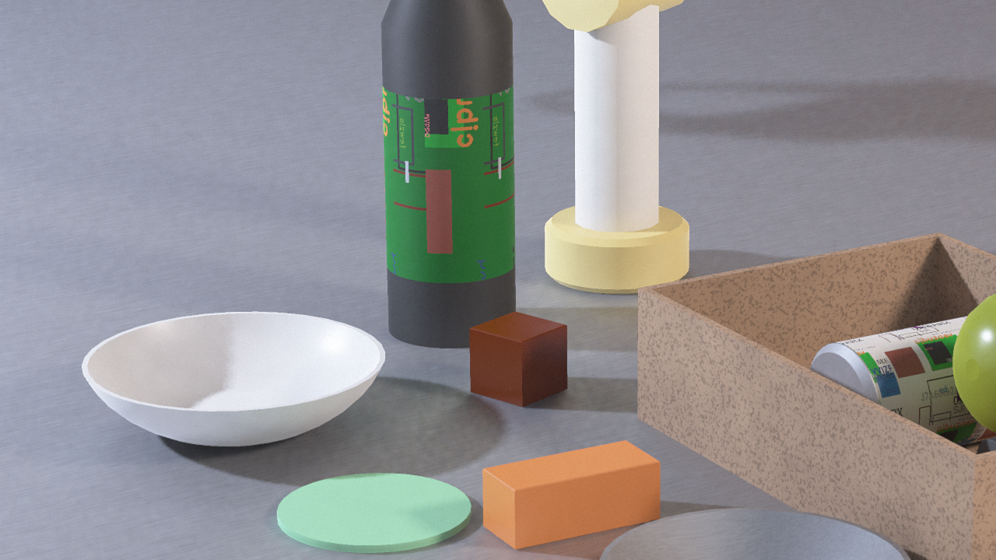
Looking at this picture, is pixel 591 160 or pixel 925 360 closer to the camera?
pixel 925 360

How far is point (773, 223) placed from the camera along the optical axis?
2.072 meters

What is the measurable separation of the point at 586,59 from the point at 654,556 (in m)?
0.489

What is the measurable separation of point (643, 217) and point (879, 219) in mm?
212

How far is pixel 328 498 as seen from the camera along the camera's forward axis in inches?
63.22

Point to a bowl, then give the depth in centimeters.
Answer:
[234,375], 177.3 centimeters

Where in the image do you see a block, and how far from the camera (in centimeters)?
[518,358], 173.4 centimeters

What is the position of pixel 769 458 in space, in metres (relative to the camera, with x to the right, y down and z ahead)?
(0.139, 0.091, 1.608)

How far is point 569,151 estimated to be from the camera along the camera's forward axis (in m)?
2.249

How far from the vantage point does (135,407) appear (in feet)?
5.424

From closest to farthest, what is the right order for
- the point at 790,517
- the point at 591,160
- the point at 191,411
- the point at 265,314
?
1. the point at 790,517
2. the point at 191,411
3. the point at 265,314
4. the point at 591,160

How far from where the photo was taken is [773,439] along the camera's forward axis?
160.2cm

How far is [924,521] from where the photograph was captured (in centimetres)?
149.4

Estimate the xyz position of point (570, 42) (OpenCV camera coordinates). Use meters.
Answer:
(0.059, -0.194, 2.566)

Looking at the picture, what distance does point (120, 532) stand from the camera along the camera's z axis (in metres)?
1.576

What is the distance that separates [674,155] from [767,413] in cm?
65.1

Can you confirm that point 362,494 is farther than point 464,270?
No

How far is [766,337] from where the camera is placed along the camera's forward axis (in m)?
1.745

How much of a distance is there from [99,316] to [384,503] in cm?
36.8
